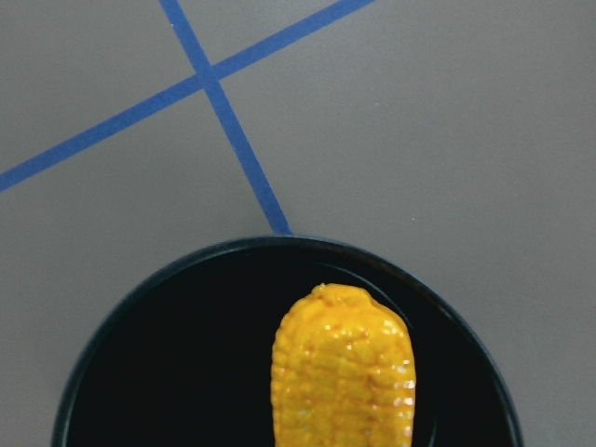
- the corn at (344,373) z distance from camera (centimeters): 15.3
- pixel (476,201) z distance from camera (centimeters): 24.2
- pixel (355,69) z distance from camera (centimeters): 25.1
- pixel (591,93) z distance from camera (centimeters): 24.2
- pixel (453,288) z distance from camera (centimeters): 24.0
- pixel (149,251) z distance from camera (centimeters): 25.1
